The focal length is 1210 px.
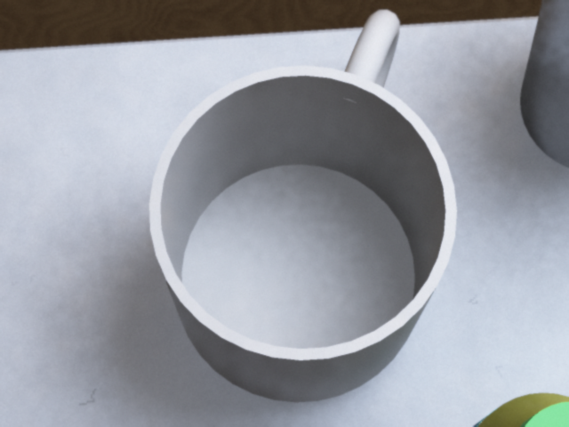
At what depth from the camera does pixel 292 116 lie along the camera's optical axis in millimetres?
371

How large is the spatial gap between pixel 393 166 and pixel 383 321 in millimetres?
55

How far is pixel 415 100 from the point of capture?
1.399 ft

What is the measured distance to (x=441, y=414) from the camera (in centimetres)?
39.5

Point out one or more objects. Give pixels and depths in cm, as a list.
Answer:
- mug [304, 223]: 40.9 cm

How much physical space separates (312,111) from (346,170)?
0.155 ft

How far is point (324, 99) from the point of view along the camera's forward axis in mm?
356

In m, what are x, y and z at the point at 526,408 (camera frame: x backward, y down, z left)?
(-0.314, 0.051, -0.063)

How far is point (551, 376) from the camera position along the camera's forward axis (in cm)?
39.8

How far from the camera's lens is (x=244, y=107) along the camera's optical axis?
0.353m

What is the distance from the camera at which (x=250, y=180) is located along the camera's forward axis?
1.356 ft

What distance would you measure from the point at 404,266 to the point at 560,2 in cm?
11.2

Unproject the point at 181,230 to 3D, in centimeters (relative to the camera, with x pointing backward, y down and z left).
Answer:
(-38.7, 0.6, 3.3)

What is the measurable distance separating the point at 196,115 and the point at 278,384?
8.6 cm

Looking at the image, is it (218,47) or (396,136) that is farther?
(218,47)

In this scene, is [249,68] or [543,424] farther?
[249,68]

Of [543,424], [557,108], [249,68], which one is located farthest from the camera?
[249,68]

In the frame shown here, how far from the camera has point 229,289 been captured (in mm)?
402
